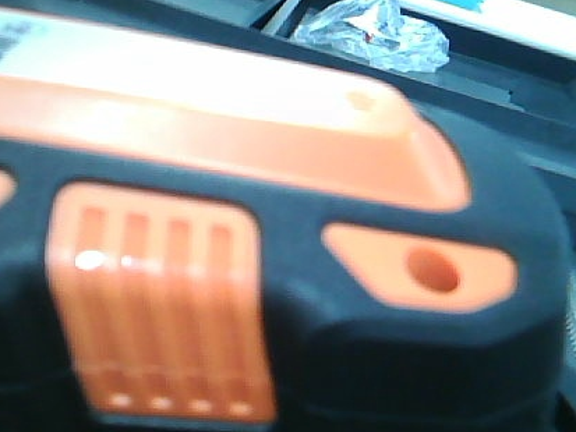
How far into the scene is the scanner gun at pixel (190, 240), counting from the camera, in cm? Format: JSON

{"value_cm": 6.5}

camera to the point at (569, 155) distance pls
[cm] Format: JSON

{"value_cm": 94.3}

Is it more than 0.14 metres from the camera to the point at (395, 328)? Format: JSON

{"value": false}

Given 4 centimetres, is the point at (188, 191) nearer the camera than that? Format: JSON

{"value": false}

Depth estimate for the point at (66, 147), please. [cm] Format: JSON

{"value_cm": 6.8}

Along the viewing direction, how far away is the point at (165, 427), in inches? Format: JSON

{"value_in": 2.8}

